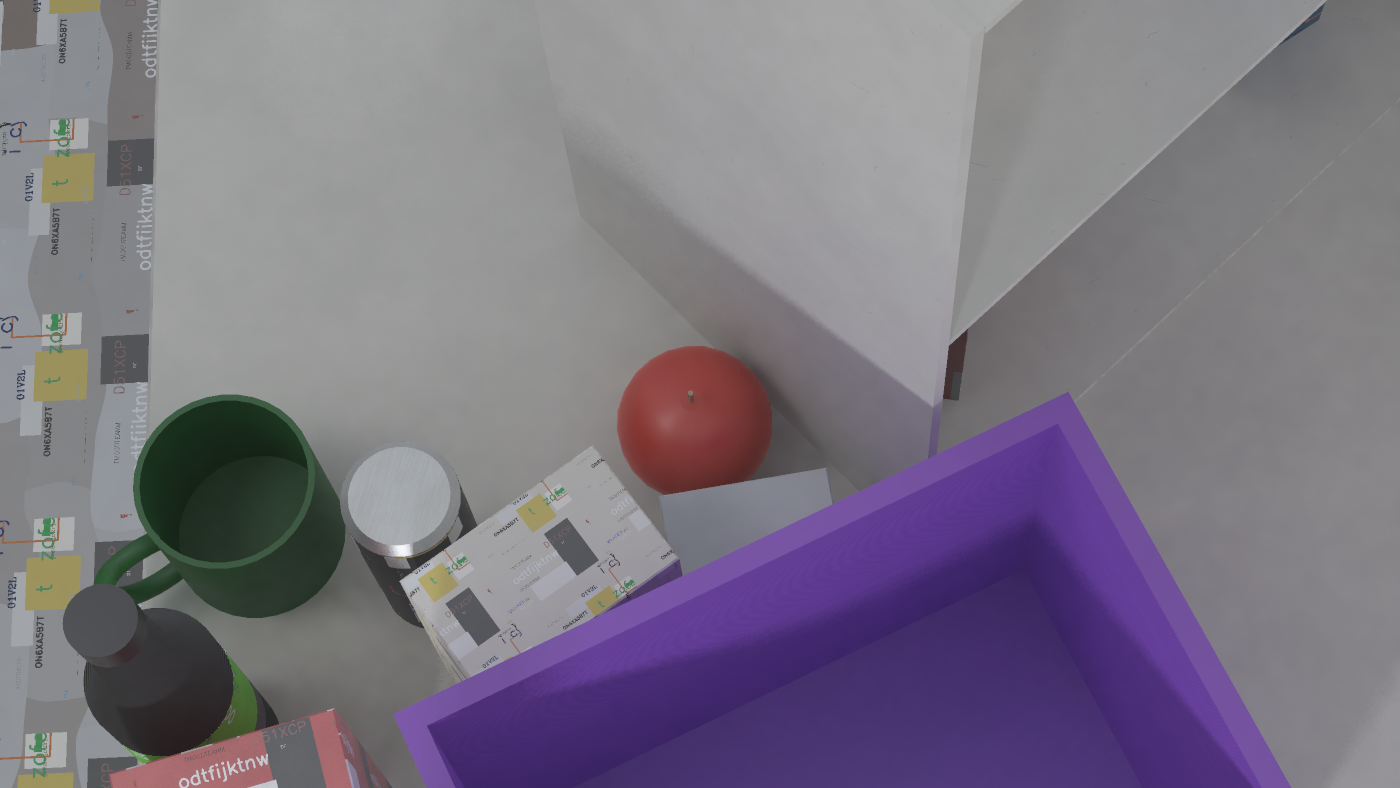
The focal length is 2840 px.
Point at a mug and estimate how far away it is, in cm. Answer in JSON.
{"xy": [233, 510], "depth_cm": 137.7}
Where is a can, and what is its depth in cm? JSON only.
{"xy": [403, 514], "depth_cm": 123.6}
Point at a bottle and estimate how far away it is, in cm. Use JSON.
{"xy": [158, 676], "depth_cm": 117.1}
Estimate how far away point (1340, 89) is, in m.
1.424
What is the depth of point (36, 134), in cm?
216.5
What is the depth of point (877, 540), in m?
1.180
